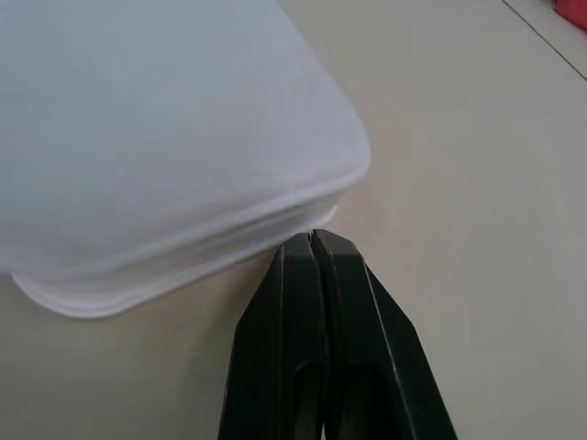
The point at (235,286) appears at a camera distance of 0.090 metres.
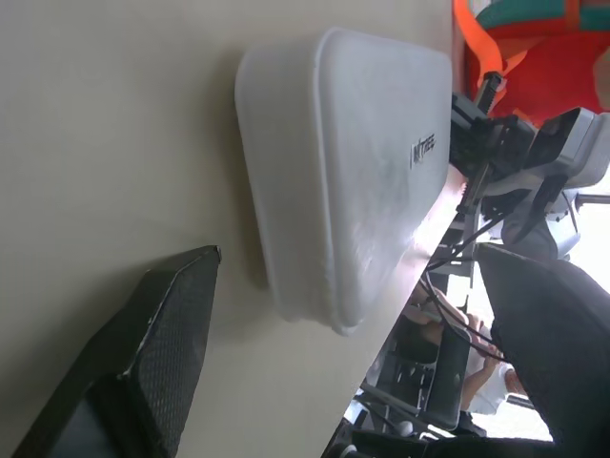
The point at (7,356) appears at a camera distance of 0.068 metres.
